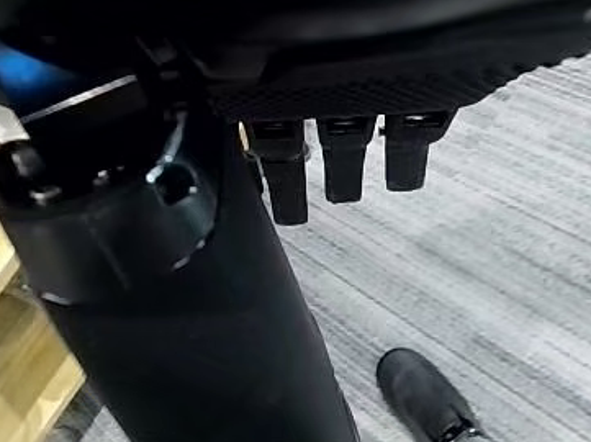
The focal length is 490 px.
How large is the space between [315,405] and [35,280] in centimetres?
6.1

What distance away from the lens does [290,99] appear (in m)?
0.06

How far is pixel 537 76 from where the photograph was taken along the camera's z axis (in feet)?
2.18

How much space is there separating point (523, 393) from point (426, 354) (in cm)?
10.9

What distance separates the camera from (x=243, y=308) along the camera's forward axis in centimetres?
8.2

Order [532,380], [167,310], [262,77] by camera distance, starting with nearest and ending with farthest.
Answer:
[262,77]
[167,310]
[532,380]

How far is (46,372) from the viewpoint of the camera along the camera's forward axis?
58.1cm

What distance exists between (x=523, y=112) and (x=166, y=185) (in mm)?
685

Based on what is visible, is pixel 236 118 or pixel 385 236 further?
pixel 385 236

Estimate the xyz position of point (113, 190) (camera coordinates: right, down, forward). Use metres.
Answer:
(-0.022, -0.004, 0.060)

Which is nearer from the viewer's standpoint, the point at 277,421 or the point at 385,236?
the point at 277,421

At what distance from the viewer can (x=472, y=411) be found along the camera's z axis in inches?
21.89

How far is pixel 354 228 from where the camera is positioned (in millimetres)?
664

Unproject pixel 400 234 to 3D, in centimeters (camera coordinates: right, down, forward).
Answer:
(13.7, 1.8, 64.6)

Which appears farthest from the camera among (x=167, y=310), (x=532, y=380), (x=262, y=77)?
(x=532, y=380)

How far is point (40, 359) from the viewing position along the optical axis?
58.8 centimetres

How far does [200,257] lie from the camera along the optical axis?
0.07 m

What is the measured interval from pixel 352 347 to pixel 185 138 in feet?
1.92

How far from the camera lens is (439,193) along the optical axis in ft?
2.13

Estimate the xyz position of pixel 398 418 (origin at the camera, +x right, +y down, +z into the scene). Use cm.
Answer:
(12.1, 23.1, 57.4)

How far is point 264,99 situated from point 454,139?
0.65m

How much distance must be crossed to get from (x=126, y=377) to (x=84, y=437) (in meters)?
0.68

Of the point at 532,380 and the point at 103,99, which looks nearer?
the point at 103,99
